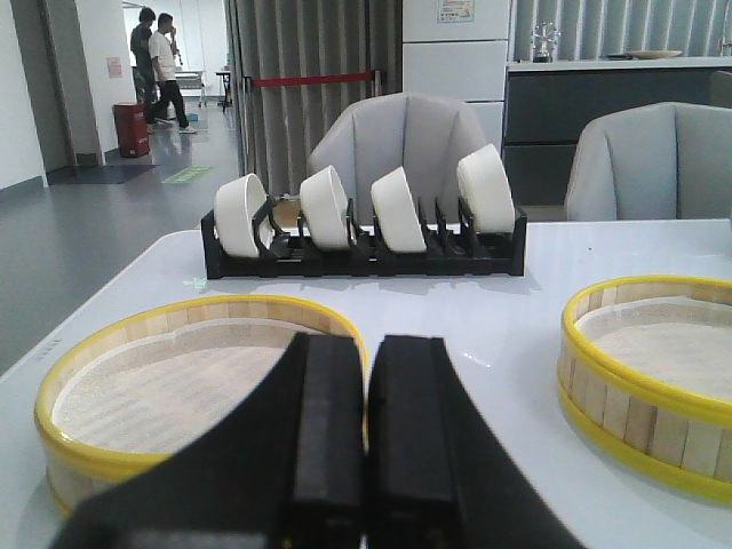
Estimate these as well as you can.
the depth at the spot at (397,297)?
655mm
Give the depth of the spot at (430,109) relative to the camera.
1542mm
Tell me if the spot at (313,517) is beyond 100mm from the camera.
no
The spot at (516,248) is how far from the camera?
698mm
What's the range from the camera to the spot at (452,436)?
83mm
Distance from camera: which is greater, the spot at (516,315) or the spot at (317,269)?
the spot at (317,269)
